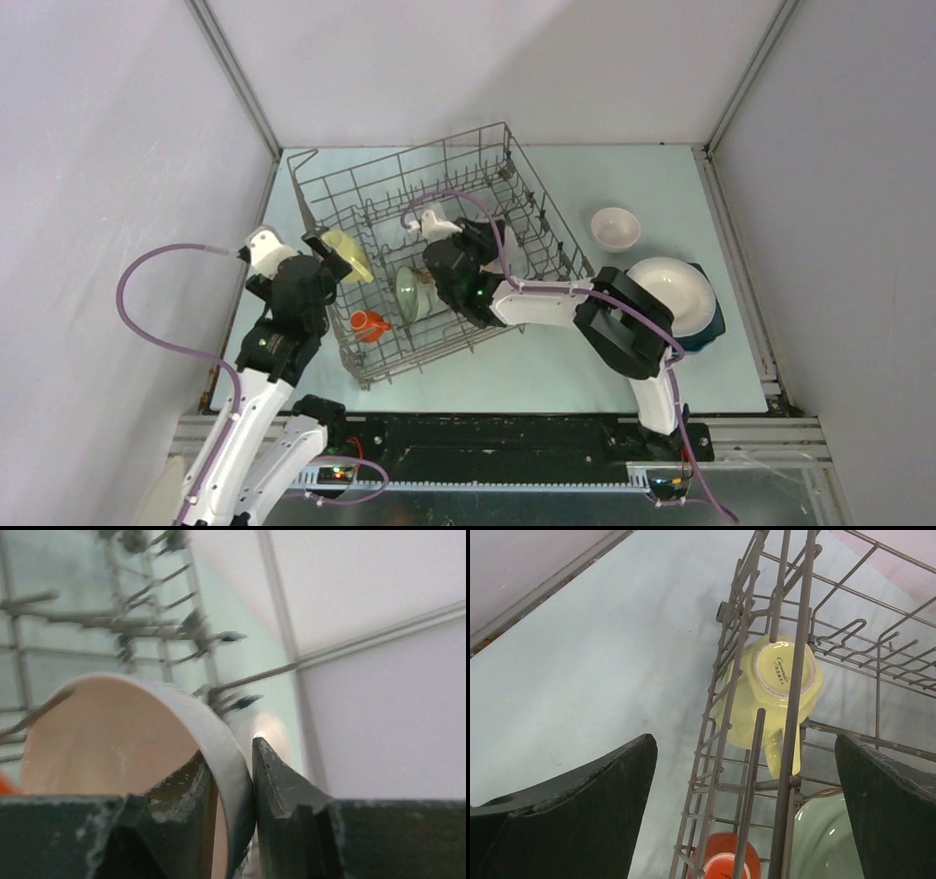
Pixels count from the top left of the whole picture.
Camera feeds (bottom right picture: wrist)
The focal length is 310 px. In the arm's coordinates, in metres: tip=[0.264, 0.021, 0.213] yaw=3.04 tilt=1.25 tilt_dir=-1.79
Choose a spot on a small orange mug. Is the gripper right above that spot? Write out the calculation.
Small orange mug: pixel (723, 861)
Where the gripper would land: (682, 785)
Offset right in the picture: about 0.023 m
Offset up in the picture: about -0.065 m
Picture right, in the arm's axes = (cos(yaw), sin(yaw)) = (cos(3.04), sin(3.04)) = (-0.995, 0.101)
Picture up, in the arm's axes = (-sin(yaw), cos(yaw)) = (-0.101, -0.995)
Move = offset right * picture right + offset up * picture up = 0.023 * (-0.995, 0.101) + (-0.065) * (-0.101, -0.995) = (-0.016, 0.067) m
Target = tip + move = (0.264, 0.021) + (-0.016, 0.067) = (0.248, 0.088) m
Distance to move = sqrt((-0.016)^2 + 0.067^2) = 0.069 m
Lined up (within 0.02 m)? 0.069 >= 0.02, so no
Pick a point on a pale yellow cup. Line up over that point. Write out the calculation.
Pale yellow cup: pixel (775, 686)
Where the gripper would land: (682, 785)
Offset right in the picture: about 0.035 m
Offset up in the picture: about 0.050 m
Picture right, in the arm's axes = (cos(yaw), sin(yaw)) = (cos(3.04), sin(3.04)) = (-0.995, 0.101)
Picture up, in the arm's axes = (-sin(yaw), cos(yaw)) = (-0.101, -0.995)
Move = offset right * picture right + offset up * picture up = 0.035 * (-0.995, 0.101) + 0.050 * (-0.101, -0.995) = (-0.040, -0.046) m
Target = tip + move = (0.264, 0.021) + (-0.040, -0.046) = (0.224, -0.025) m
Distance to move = sqrt((-0.040)^2 + (-0.046)^2) = 0.061 m
Lined up to begin with (within 0.02 m)? 0.061 >= 0.02, so no
